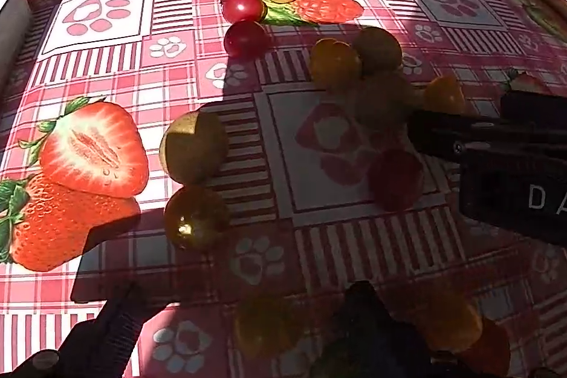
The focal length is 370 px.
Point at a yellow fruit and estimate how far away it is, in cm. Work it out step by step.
Pixel: (266, 326)
Opposite edges: (233, 325), (303, 325)
Span in pixels = 303 - 233 = 70 px
Physical span ≈ 2.1 cm
Distance = focal length · physical span / span in pixels = 370 · 2.1 / 70 = 11.1 cm
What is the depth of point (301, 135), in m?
0.155
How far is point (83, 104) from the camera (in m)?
0.168
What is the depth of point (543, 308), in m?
0.112
